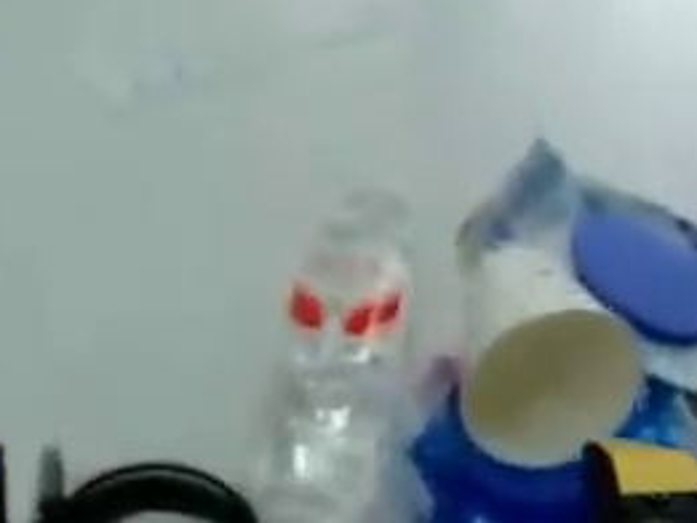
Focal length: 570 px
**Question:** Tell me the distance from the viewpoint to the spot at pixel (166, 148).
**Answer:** 36.0 centimeters

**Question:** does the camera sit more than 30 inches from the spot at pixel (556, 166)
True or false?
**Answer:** false

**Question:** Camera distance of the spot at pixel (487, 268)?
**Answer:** 24.9 centimeters

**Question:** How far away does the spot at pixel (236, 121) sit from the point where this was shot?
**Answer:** 38.2 centimeters

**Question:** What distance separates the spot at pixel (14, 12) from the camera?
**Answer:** 50.7 centimeters

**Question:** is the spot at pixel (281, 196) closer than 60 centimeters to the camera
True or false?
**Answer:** true

